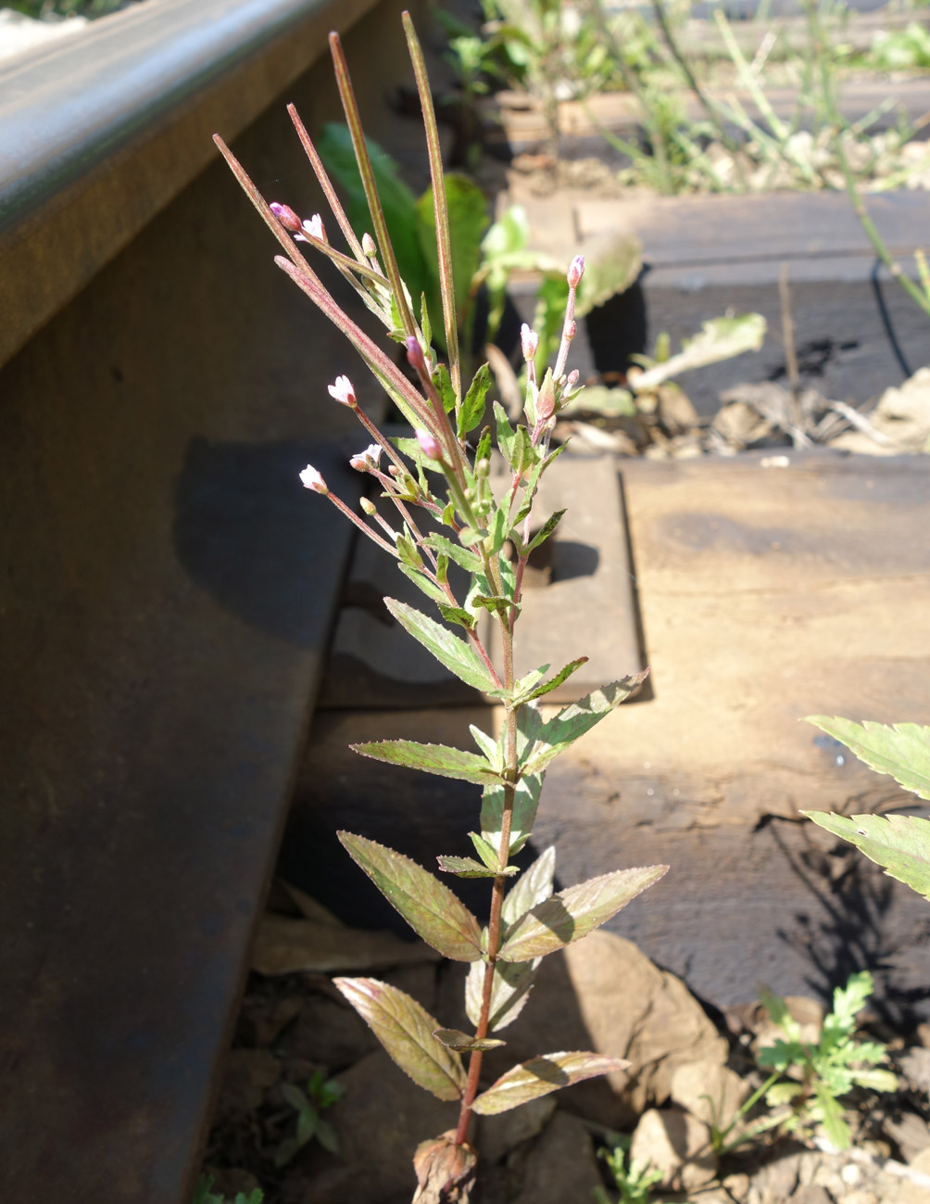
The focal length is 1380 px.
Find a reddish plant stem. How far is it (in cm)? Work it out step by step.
Location: (498, 891)
Edges: (458, 1144), (509, 624)
Apparent span = sqrt((509 - 458)**2 + (1144 - 624)**2) = 522 px
Real span ~ 12.1 cm
Depth = focal length * real span / apparent span = 1380 * 12.1 / 522 = 32.0 cm
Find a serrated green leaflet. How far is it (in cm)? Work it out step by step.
Location: (575, 913)
Edges: (498, 955), (667, 866)
Apparent span = sqrt((667 - 498)**2 + (955 - 866)**2) = 191 px
Real span ~ 4.3 cm
Depth = focal length * real span / apparent span = 1380 * 4.3 / 191 = 31.1 cm
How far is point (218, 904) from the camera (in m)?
0.387
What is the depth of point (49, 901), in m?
0.362
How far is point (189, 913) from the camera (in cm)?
38.4
